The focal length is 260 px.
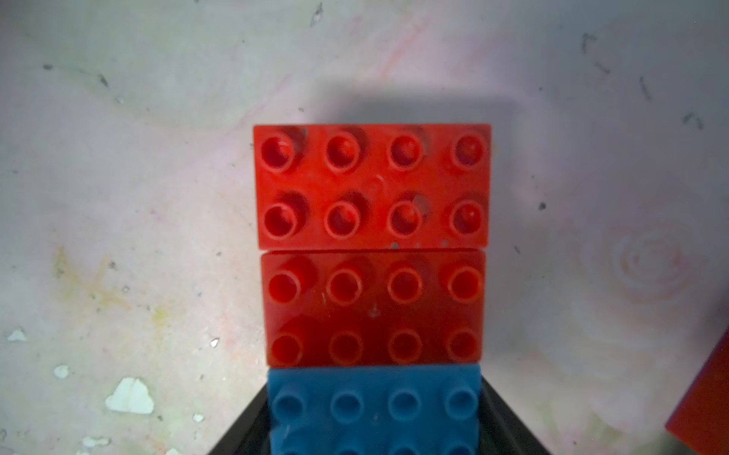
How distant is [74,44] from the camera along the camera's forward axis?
9.7cm

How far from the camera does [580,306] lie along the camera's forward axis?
11.2 cm

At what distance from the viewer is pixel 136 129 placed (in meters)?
0.101

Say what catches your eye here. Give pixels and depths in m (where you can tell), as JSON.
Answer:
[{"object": "outer red brick", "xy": [371, 184]}, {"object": "inner red brick", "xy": [372, 307], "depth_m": 0.072}]

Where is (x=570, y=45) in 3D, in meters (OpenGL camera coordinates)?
(0.079, 0.069, -0.100)

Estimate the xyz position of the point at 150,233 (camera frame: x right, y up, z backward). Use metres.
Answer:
(-0.090, 0.001, -0.106)

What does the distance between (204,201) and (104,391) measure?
9.2 cm

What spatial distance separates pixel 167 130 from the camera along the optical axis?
0.332 feet

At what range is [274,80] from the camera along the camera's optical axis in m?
0.100

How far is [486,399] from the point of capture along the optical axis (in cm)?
7.6

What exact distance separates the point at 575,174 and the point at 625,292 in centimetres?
5.5

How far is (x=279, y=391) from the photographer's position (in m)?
0.072

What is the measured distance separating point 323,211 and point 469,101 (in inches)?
2.98

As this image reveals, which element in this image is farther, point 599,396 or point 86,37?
point 599,396

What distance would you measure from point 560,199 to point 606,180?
0.79 inches

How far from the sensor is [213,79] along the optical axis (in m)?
0.099

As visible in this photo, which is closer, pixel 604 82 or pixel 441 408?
pixel 441 408
